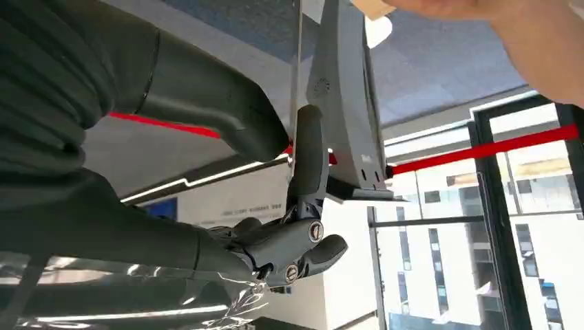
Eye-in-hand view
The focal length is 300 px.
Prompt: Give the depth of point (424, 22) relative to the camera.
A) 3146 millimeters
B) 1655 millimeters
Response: B

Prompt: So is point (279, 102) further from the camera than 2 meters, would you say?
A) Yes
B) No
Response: A

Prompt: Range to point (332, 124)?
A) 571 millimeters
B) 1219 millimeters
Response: B

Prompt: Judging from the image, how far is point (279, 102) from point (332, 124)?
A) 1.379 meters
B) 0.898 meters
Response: A

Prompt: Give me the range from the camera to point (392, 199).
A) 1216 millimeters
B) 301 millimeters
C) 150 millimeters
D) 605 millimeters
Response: A

